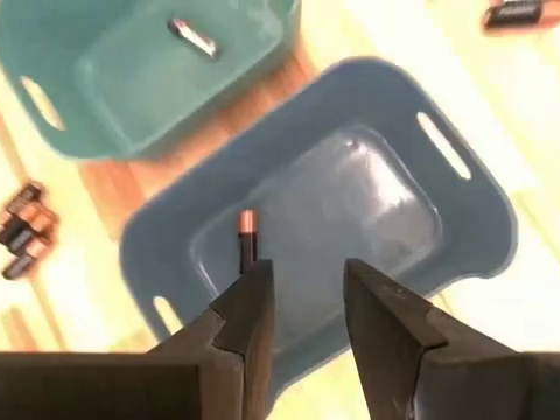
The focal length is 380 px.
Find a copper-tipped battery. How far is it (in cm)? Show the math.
Position in the image: (177, 25)
Edge pixels: (168, 20), (218, 52)
Size in pixels = √((218 − 168)² + (52 − 20)²) = 59 px
Physical size ≈ 5.0 cm
Depth = focal length × physical size ÷ size in pixels = 380 × 5.0 ÷ 59 = 32.2 cm
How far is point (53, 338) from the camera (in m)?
0.33
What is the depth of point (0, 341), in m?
0.34
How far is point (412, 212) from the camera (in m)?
0.27
